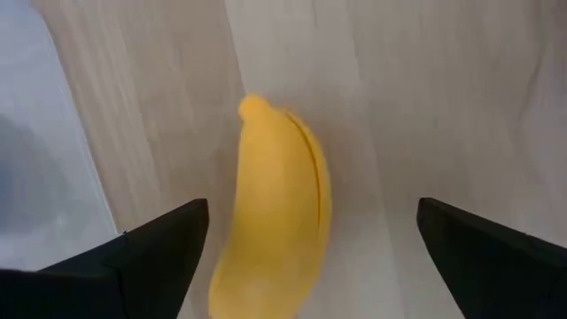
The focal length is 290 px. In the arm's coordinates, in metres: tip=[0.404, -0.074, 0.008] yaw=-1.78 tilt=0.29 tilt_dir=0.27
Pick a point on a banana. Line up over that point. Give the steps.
Banana: at (270, 261)
Where the gripper would land: (312, 209)
Gap right in the picture ≈ -0.013 m
Gap up in the picture ≈ -0.014 m
Picture right, in the arm's axes = (cos(yaw), sin(yaw)) = (cos(-1.78), sin(-1.78)) = (-0.208, -0.978)
Picture up, in the arm's axes = (-sin(yaw), cos(yaw)) = (0.978, -0.208)
Move = gap right · picture right + gap up · picture up = -0.013 · (-0.208, -0.978) + (-0.014) · (0.978, -0.208) = (-0.011, 0.016) m
Target = tip + move = (0.404, -0.074) + (-0.011, 0.016) = (0.393, -0.058) m
Distance to move = √((-0.011)² + 0.016²) = 0.019 m
Lined up already (within 0.02 m)? 0.019 < 0.02, so yes
